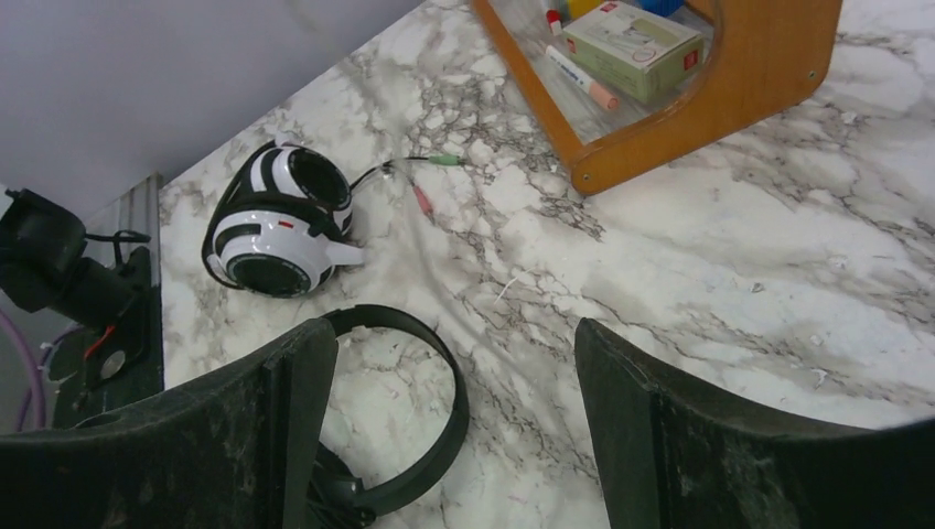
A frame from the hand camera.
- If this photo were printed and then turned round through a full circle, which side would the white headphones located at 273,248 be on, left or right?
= left
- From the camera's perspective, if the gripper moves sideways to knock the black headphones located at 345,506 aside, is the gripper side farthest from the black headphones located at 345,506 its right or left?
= right
